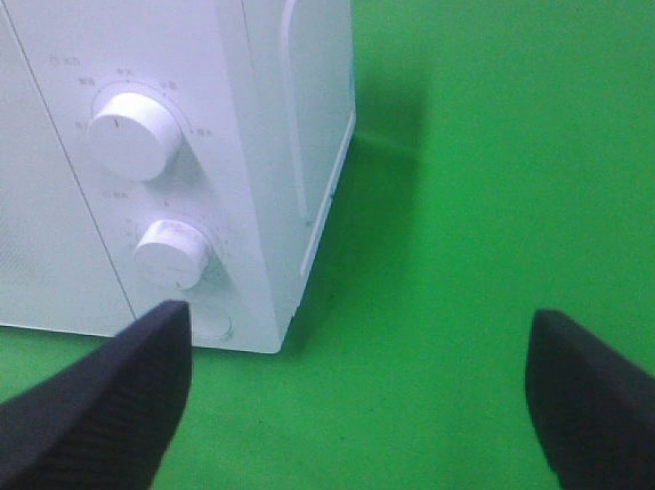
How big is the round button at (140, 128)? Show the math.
Actual size ≈ 4.0 cm
Edges: (108, 169), (160, 104)
Size in the image = √((160 - 108)² + (169 - 104)²) = 83 px
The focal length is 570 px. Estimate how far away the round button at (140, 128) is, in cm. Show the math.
Depth = focal length × actual size / size in the image = 570 × 4.0 / 83 = 27.5 cm
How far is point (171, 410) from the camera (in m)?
0.106
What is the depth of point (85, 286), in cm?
34.4
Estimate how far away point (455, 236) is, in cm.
46.7
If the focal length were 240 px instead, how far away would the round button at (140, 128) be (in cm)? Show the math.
Depth = focal length × actual size / size in the image = 240 × 4.0 / 83 = 11.6 cm
